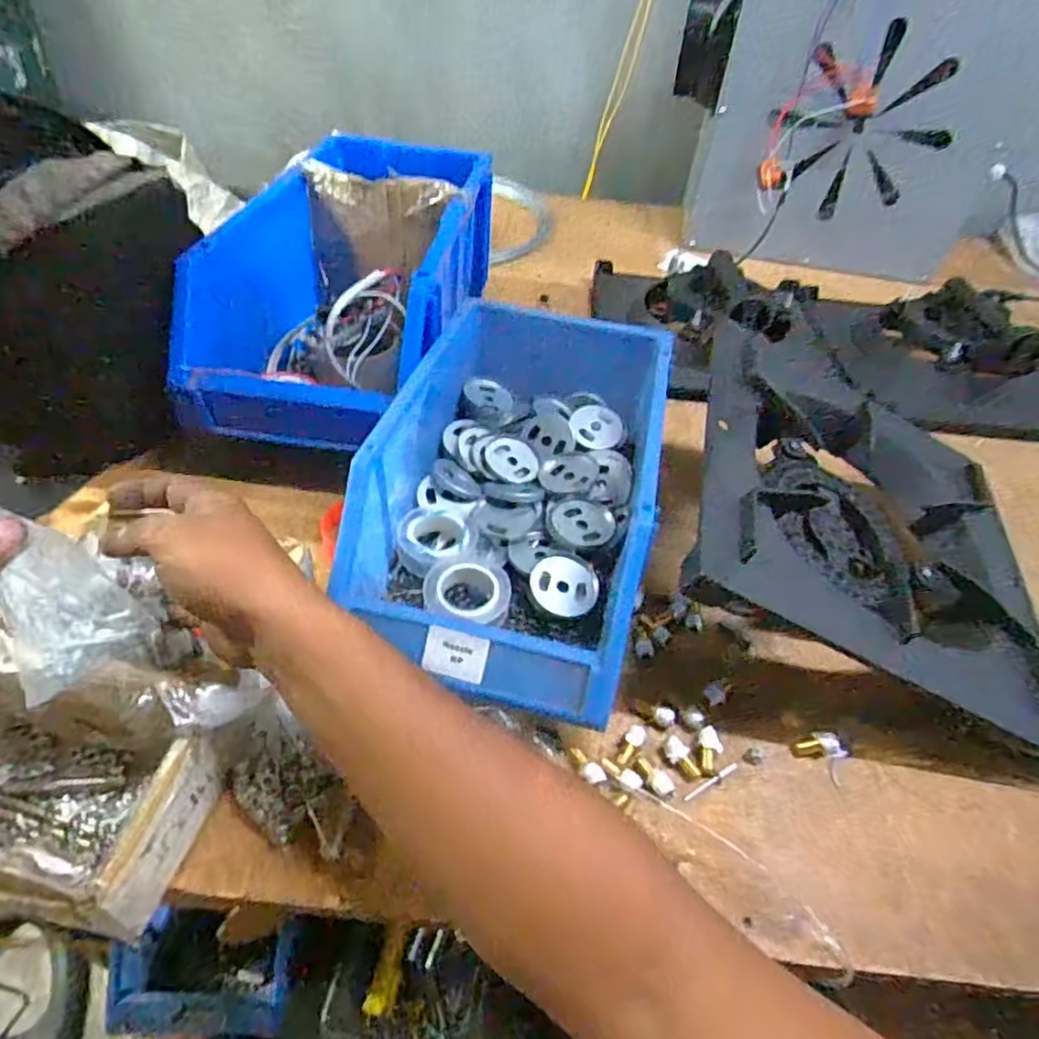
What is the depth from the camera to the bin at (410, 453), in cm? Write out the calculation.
Edges: (555, 314), (463, 697)
True size across the line of sight ~ 31.4 cm
Size in pixels = sqrt((555 - 463)**2 + (697 - 314)**2) = 394 px
Focal length ~ 640 px
Depth = focal length * true size / size in pixels = 640 * 31.4 / 394 = 51.0 cm
